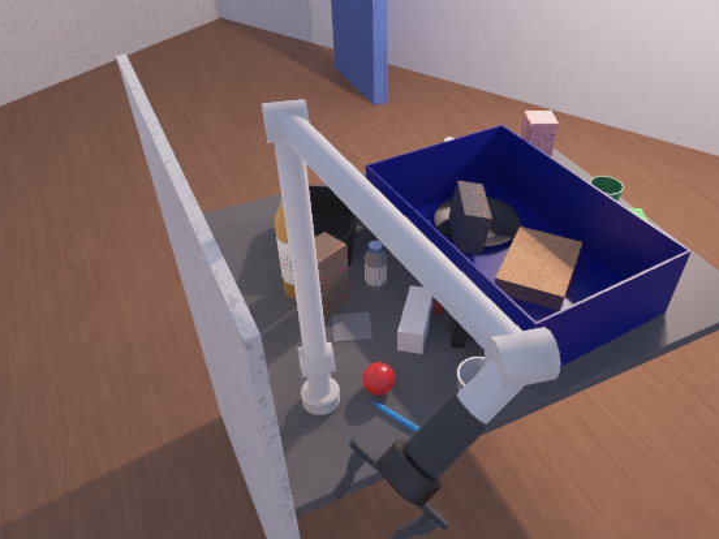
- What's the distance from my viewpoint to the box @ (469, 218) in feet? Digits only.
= 4.5
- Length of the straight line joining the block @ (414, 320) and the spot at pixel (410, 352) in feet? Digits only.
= 0.2
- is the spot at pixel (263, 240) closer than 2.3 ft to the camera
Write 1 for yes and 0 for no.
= 0
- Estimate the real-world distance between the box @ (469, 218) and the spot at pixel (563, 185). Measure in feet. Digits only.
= 0.9
